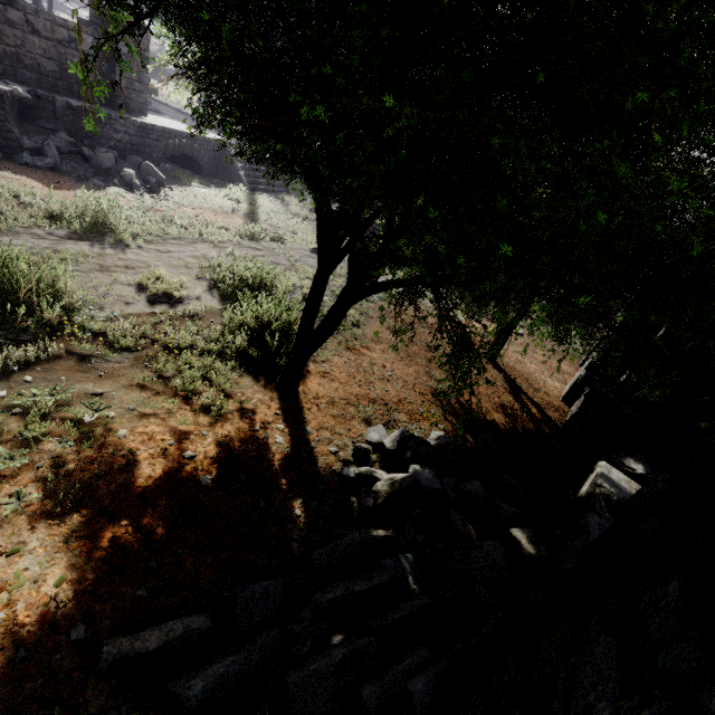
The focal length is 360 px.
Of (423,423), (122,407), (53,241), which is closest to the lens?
(122,407)

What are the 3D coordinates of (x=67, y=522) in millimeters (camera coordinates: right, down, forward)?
(-2522, 1433, 3109)

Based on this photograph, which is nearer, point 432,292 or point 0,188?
point 432,292

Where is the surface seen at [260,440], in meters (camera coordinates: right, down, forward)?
(-1.27, 1.10, 4.71)

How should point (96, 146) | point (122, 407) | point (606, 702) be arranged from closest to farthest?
1. point (606, 702)
2. point (122, 407)
3. point (96, 146)

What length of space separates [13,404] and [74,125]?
12.2m

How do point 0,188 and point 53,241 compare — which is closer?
point 53,241

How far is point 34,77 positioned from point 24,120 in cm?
155

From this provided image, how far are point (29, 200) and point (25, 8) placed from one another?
23.2 ft

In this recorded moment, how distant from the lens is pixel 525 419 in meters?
8.15

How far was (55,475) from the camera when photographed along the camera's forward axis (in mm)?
3426

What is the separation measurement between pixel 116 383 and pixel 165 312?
2.14 m

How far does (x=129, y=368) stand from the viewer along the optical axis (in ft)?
16.2

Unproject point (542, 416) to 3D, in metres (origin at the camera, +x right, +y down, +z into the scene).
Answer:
(4.49, 1.42, 8.68)

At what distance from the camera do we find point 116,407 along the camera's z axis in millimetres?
4336

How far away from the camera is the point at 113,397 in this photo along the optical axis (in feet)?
14.6

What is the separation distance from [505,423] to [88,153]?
14106 mm

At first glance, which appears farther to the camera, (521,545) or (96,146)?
(96,146)

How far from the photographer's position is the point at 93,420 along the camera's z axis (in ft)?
13.3

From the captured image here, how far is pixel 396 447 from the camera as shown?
5.12 m

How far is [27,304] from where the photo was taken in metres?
4.93

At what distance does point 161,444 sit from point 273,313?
2.97 meters

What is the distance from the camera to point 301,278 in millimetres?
10172
